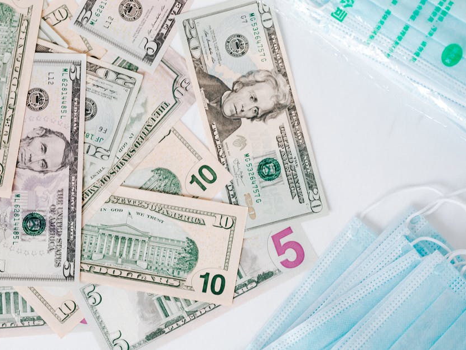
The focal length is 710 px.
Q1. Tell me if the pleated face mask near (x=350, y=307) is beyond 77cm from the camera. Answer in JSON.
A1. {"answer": false}

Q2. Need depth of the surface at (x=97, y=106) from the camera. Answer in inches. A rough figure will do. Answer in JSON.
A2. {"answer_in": 19}

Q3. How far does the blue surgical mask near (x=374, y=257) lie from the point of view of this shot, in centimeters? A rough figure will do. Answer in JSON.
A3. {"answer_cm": 48}

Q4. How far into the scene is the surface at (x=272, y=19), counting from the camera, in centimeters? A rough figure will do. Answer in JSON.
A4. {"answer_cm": 49}

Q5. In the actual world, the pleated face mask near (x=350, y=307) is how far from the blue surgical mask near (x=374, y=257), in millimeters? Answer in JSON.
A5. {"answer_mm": 37}

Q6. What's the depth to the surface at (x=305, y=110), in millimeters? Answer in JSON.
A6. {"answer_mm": 494}

